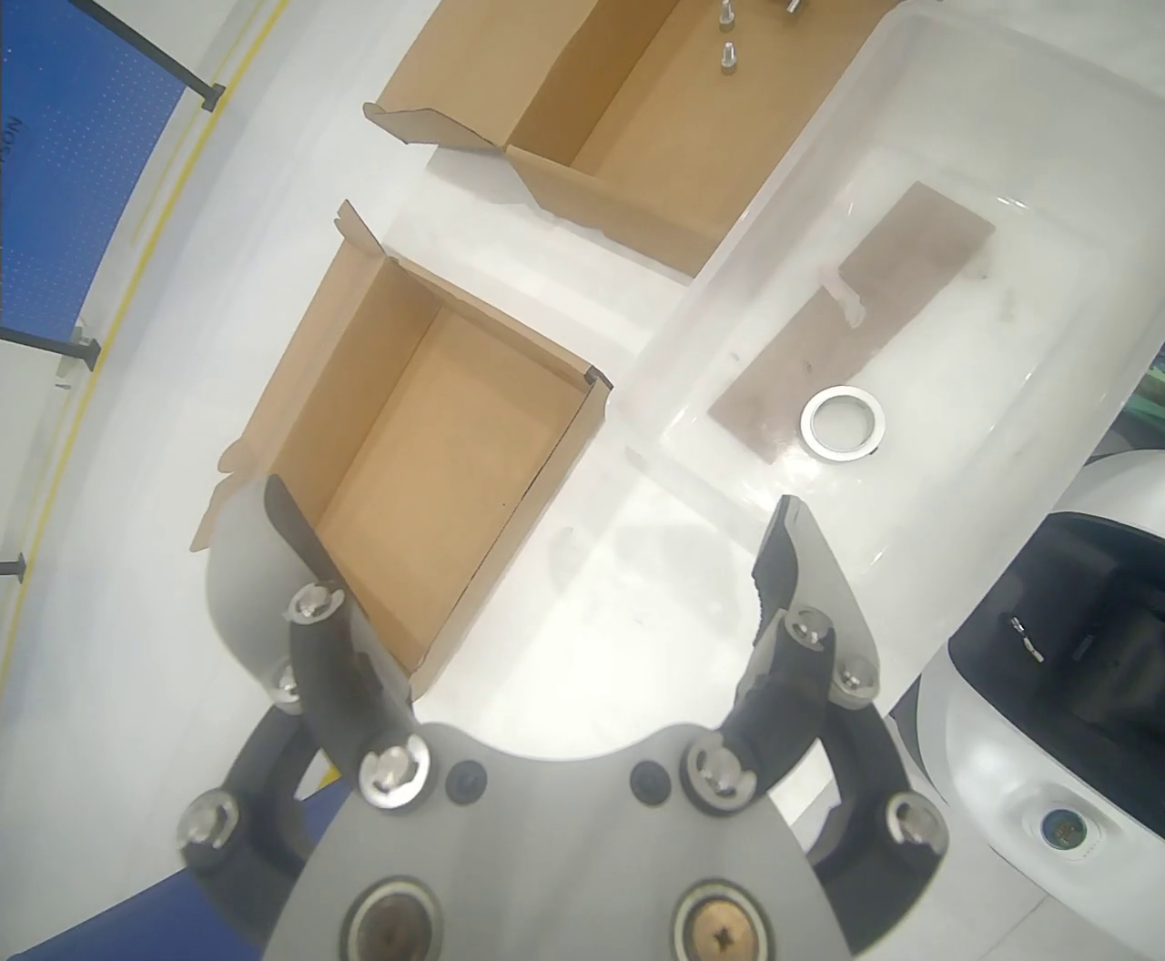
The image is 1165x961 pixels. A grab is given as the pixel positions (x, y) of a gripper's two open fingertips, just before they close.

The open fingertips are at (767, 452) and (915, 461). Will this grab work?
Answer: No

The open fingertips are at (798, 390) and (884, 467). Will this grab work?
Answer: Yes

